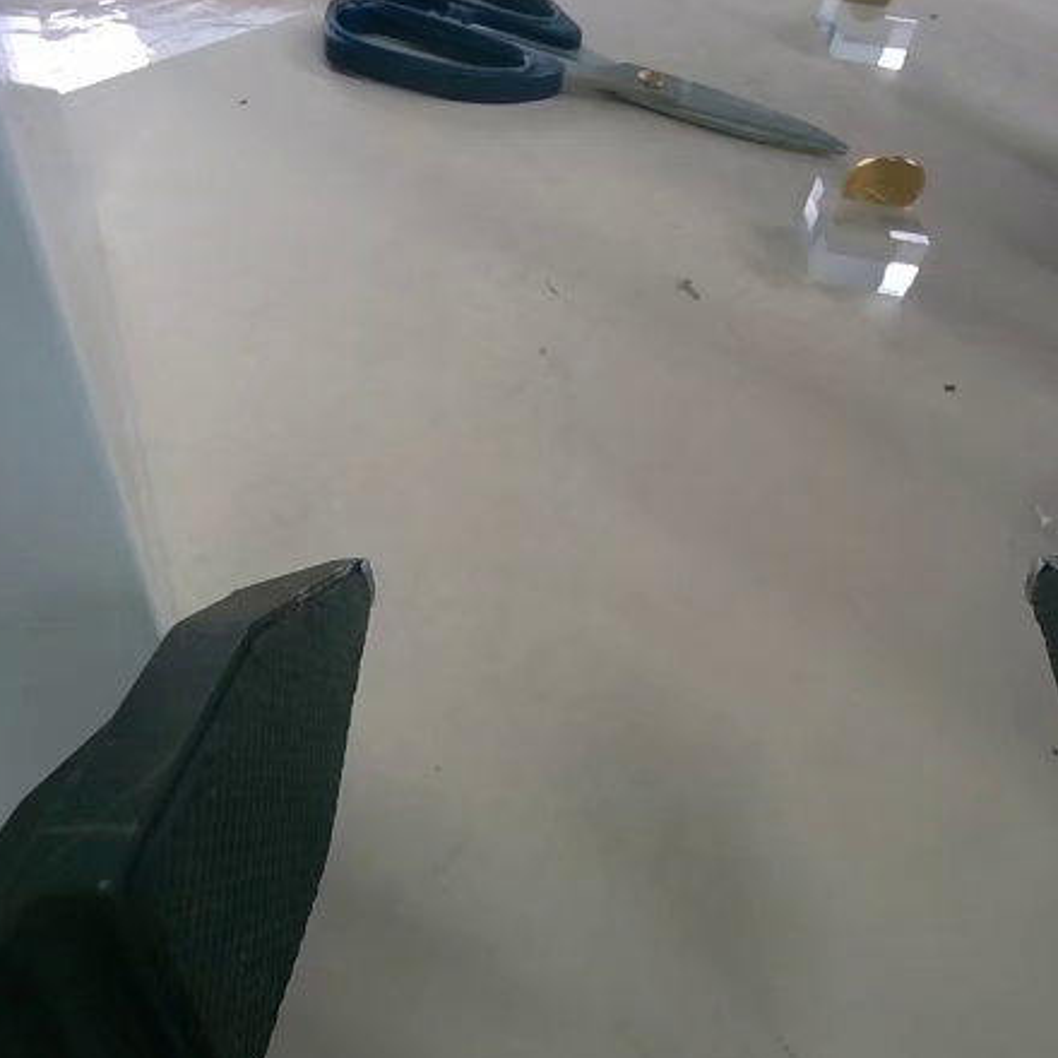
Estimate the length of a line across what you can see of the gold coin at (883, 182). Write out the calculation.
True span ≈ 2.1 cm
Opposite edges: (845, 182), (924, 182)
Span in pixels = 924 - 845 = 79 px
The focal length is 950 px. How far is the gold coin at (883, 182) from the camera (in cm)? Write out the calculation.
Distance from the camera = focal length × true span / span in pixels = 950 × 2.1 / 79 = 25.3 cm
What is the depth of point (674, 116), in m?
0.29
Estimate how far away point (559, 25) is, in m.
0.30
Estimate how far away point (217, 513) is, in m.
0.16
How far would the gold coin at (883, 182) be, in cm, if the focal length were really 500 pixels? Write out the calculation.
Distance from the camera = focal length × true span / span in pixels = 500 × 2.1 / 79 = 13.3 cm
